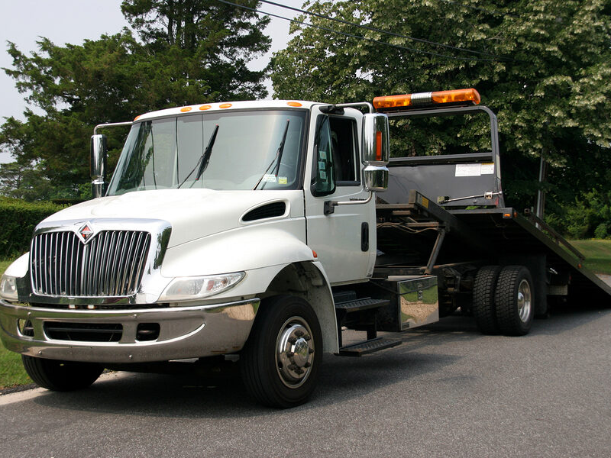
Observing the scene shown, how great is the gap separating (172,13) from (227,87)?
4491 mm

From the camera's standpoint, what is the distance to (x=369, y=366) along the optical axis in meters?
7.65

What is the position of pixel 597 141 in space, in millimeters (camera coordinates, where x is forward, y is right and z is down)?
(21356, 8443, -2528)

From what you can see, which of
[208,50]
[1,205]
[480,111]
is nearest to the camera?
[480,111]

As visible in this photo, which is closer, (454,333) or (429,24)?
(454,333)

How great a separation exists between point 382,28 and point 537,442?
19.8 m

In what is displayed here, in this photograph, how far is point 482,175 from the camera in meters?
9.76

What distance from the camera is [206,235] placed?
18.0ft

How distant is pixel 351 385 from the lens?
6.62 m

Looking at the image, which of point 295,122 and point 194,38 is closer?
point 295,122

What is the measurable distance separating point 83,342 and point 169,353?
0.65 meters

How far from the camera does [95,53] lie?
103ft

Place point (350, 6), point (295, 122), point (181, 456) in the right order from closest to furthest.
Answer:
point (181, 456) < point (295, 122) < point (350, 6)

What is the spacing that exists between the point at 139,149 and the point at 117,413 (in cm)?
242

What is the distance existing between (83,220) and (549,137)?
19.2 metres

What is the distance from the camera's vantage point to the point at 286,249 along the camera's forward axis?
577cm

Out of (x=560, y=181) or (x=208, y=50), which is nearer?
(x=560, y=181)

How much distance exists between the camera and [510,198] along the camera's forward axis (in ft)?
82.0

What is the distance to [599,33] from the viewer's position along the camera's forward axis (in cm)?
2203

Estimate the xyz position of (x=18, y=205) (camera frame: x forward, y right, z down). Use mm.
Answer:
(17732, -6859, -557)

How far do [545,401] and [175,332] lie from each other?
302 centimetres

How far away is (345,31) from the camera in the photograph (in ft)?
81.2

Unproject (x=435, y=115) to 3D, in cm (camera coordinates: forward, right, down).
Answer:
(1031, 182, -158)
